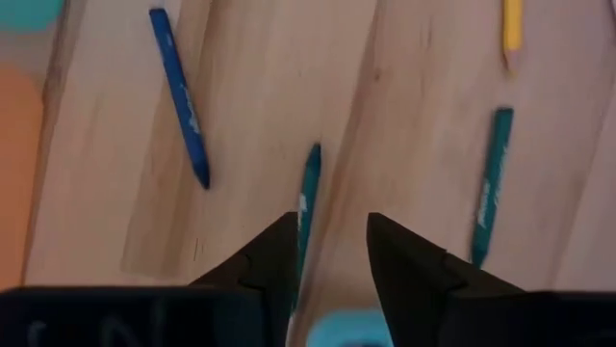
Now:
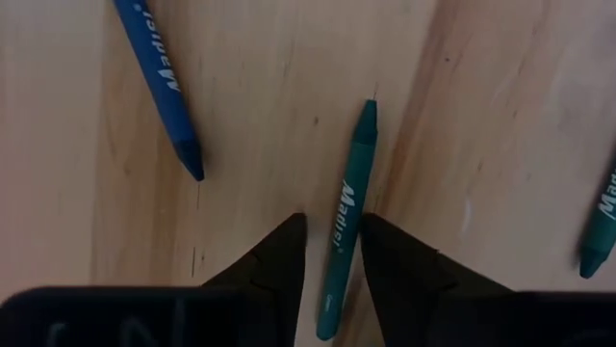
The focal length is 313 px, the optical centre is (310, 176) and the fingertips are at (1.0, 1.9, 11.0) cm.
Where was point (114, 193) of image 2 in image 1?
[149, 199]
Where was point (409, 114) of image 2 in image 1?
[342, 152]
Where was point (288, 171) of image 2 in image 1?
[265, 185]
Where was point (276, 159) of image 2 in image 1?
[258, 178]
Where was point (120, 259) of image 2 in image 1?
[145, 249]
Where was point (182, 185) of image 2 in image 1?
[194, 194]
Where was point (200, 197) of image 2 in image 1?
[206, 203]
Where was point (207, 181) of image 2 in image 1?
[211, 191]
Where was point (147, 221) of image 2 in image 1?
[168, 220]
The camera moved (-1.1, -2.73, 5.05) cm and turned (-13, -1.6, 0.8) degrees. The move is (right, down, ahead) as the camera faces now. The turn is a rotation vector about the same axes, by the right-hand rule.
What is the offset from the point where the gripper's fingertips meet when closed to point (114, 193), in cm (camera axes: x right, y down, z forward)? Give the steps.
Match in image 1: (149, 199)
Lens distortion: small
With the camera's turn undone = (149, 199) rotated by (13, 1.6, -0.8) degrees = (158, 130)
Disparity in y = 130 - 193 = -63 px
Pixels from centre = 130 - 176 = -46 px
Depth = (focal length * move down - pixels from centre * move ahead) / disparity = (313 * (-2.73) - (-46) * 5.05) / (-63) = (-854.49 - (-232.3)) / (-63) = -622.19 / (-63) = 9.9 cm
Right of the camera = (x - centre x) * depth / focal length = (114 - 310) * 9.9 / 313 = -6.2 cm
Down from the camera = (y - centre y) * depth / focal length = (193 - 176) * 9.9 / 313 = 0.5 cm
Offset = (right, down, depth) - fingertips = (-6.2, 0.5, 9.9) - (1.0, 1.9, 11.0) = (-7.2, -1.4, -1.1) cm
Between the fingers? no
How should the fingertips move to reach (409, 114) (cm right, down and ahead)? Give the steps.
Match in image 1: (342, 152)
Lens distortion: small
With the camera's turn undone = (342, 152) rotated by (13, 1.6, -0.8) degrees = (352, 77)
Disparity in x = 352 - 409 = -57 px
Pixels from centre = 352 - 310 = 42 px
Depth = (focal length * move right - pixels from centre * move ahead) / disparity = (313 * (-1.1) - 42 * 5.05) / (-57) = (-344.3 - 212.1) / (-57) = -556.4 / (-57) = 9.8 cm
Right of the camera = (x - centre x) * depth / focal length = (409 - 310) * 9.8 / 313 = 3.1 cm
Down from the camera = (y - centre y) * depth / focal length = (114 - 176) * 9.8 / 313 = -1.9 cm
Offset = (right, down, depth) - fingertips = (3.1, -1.9, 9.8) - (1.0, 1.9, 11.0) = (2.1, -3.8, -1.2) cm
Between the fingers? no
